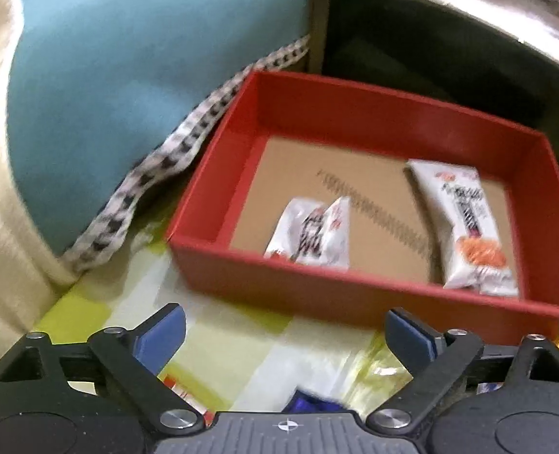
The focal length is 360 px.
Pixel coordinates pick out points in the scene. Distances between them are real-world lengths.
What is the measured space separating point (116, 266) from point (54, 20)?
0.197 meters

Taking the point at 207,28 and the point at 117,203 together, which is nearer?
the point at 117,203

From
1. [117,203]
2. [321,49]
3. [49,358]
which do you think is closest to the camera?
[49,358]

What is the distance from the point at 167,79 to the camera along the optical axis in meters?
0.222

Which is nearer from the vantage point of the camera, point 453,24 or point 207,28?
point 207,28

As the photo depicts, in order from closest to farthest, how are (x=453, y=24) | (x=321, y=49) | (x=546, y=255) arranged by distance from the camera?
(x=546, y=255)
(x=453, y=24)
(x=321, y=49)

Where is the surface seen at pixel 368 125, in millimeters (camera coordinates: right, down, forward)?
(81, -93, 315)

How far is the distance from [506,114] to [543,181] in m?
0.087

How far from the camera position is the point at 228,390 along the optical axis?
0.712 feet

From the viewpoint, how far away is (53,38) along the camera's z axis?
0.597 feet

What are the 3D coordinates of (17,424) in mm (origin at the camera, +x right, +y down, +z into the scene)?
(-50, 37, 48)

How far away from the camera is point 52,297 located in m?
0.236

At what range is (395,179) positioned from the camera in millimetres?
314

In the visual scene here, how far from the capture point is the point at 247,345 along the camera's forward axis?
234mm

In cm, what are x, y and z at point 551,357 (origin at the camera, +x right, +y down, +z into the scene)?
(7.4, 3.6, 7.3)

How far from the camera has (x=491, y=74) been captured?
0.914ft

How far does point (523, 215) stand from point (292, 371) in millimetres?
247

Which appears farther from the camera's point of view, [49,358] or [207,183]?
[207,183]

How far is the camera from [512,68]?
25.8 centimetres

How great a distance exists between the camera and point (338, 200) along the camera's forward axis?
0.898 ft

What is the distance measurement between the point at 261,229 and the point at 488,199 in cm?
21.6

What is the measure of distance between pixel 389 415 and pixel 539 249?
270mm

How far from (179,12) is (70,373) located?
0.789ft
